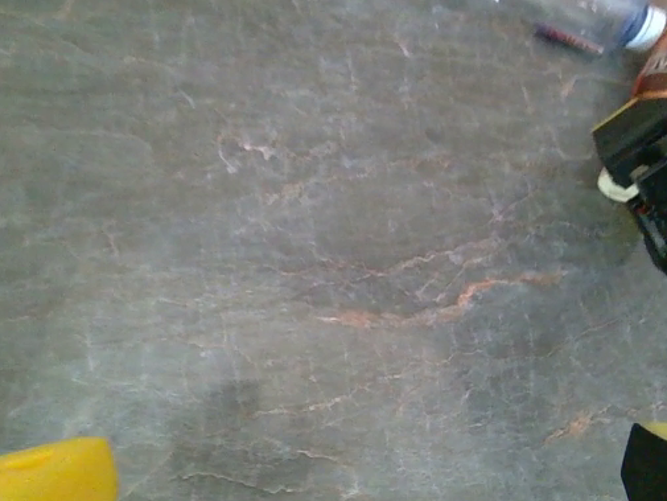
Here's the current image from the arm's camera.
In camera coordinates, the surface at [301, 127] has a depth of 35.6 centimetres.
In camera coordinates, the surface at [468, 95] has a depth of 38.9 centimetres.
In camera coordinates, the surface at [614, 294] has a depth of 36.6 centimetres.
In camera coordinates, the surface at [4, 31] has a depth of 33.8 centimetres.
